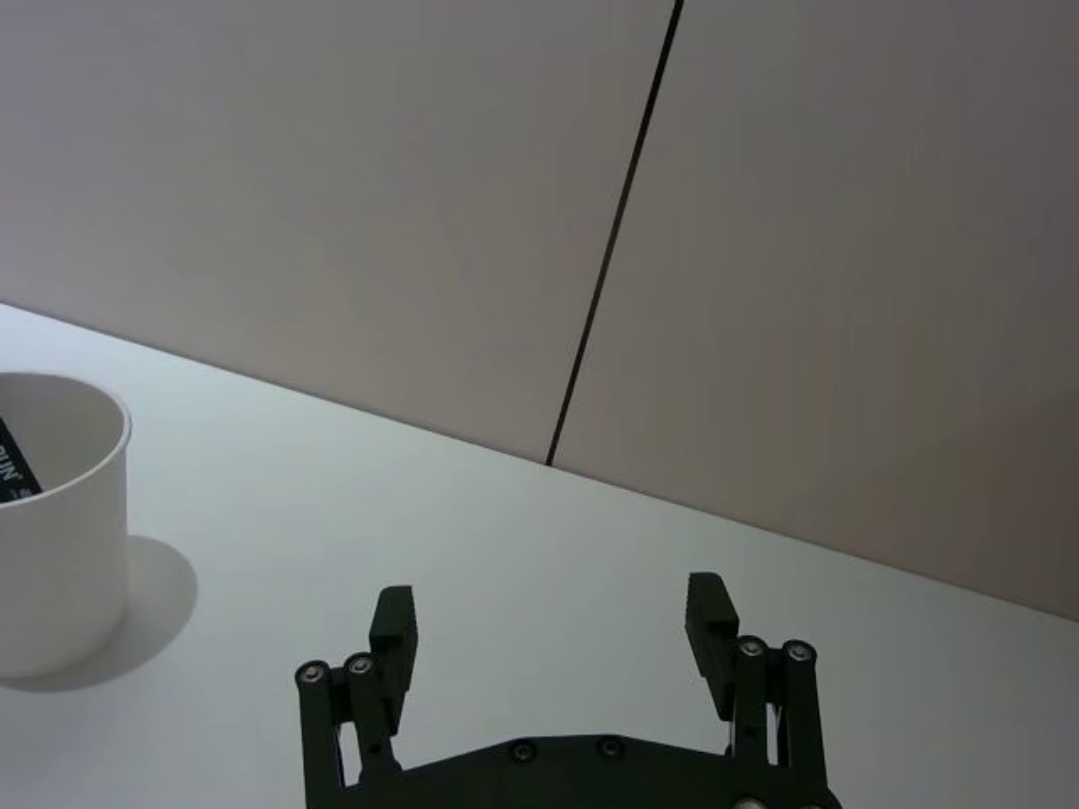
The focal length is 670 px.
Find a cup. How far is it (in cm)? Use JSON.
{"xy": [56, 521], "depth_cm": 24.3}
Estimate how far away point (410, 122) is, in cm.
38.4
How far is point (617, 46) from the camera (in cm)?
34.2
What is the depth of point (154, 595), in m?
0.34
